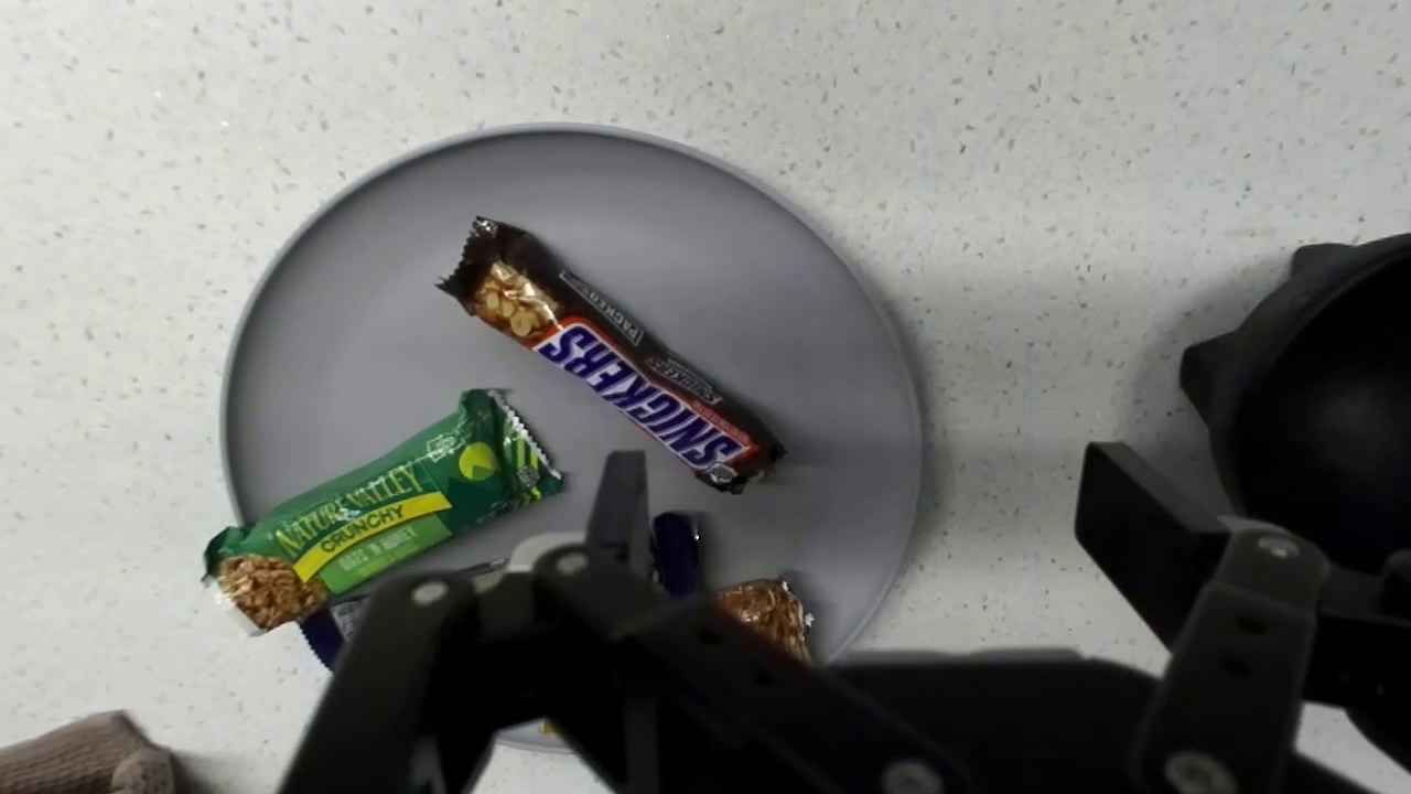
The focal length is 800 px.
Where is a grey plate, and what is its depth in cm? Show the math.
Location: (359, 351)
Edges: (255, 295), (920, 438)
Size in the image = √((920 − 255)² + (438 − 295)²) = 680 px
True size ≈ 24.5 cm
Distance = focal length × true size ÷ size in the image = 800 × 24.5 ÷ 680 = 28.8 cm
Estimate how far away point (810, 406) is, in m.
0.312
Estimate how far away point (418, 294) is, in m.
0.295
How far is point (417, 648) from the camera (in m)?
0.095
